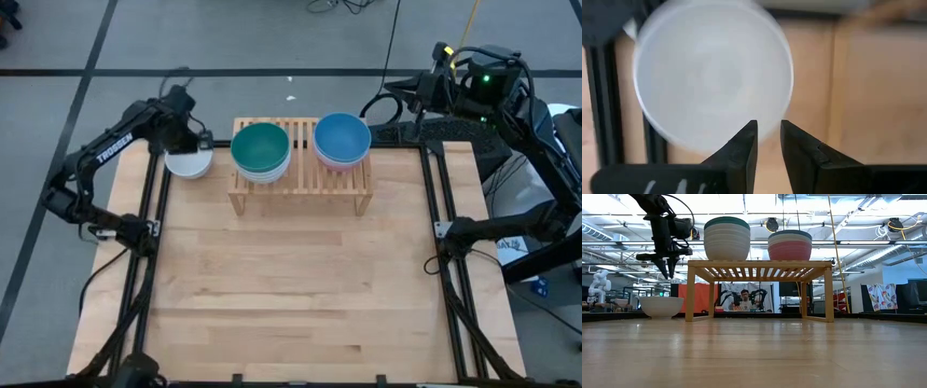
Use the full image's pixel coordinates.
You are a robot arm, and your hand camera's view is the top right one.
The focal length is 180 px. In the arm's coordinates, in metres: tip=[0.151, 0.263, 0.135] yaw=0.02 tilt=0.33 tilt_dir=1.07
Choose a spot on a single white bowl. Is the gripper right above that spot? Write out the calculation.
Single white bowl: pixel (711, 75)
Going straight down, the gripper lands at: (748, 107)
Gap right in the image: about -0.047 m
Gap up in the image: about 0.043 m
Image right, in the arm's axes = (cos(yaw), sin(yaw)) = (cos(0.02), sin(0.02)) = (1.000, 0.020)
Image up, in the arm's axes = (-sin(yaw), cos(yaw)) = (-0.020, 1.000)
Move = gap right * image right + gap up * image up = -0.047 * (1.000, 0.020) + 0.043 * (-0.020, 1.000) = (-0.048, 0.042) m
Target = tip + move = (0.151, 0.263) + (-0.048, 0.042) = (0.103, 0.305) m
Distance to move = sqrt((-0.048)^2 + 0.042^2) = 0.064 m
Lined up (within 0.02 m)? 0.064 >= 0.02, so no
